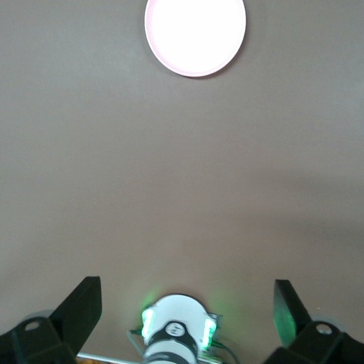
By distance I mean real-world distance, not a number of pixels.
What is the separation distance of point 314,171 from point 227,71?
0.950 ft

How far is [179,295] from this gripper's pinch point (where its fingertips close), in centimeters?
62.6

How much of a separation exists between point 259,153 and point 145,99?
27.6 centimetres

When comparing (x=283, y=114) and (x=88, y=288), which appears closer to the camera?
(x=88, y=288)

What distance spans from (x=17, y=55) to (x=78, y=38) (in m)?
0.143

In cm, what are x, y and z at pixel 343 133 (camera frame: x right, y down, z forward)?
(34.8, -10.4, 60.3)

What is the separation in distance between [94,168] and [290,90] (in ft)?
1.535

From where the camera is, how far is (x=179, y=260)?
72.8 cm

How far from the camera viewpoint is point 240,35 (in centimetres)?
56.6

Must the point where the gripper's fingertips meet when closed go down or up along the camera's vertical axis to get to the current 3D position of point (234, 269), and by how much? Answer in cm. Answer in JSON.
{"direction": "down", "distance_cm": 15.2}

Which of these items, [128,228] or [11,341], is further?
[128,228]

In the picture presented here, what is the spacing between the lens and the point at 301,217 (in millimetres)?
659

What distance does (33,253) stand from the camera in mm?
778

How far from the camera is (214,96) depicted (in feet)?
2.041

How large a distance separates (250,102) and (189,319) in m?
0.526

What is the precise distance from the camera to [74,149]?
0.695 m

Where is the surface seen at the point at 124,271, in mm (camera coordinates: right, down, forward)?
(-144, 226, 756)

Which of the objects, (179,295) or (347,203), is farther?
(179,295)

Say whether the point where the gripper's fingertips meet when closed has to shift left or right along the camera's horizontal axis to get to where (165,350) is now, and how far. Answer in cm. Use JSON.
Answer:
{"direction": "left", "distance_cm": 3.7}

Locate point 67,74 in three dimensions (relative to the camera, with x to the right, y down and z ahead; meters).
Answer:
(-0.246, -0.232, 0.656)

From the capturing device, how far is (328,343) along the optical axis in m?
0.093

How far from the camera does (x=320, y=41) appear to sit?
0.568 metres

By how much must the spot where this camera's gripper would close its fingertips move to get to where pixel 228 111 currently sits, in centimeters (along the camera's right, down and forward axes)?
(9.7, -21.4, 46.2)

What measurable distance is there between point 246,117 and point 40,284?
2.224ft

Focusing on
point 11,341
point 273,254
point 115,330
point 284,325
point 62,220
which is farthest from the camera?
point 115,330

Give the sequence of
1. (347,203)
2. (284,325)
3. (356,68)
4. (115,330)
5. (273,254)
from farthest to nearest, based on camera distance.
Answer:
1. (115,330)
2. (273,254)
3. (347,203)
4. (356,68)
5. (284,325)

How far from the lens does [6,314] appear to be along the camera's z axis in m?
0.837
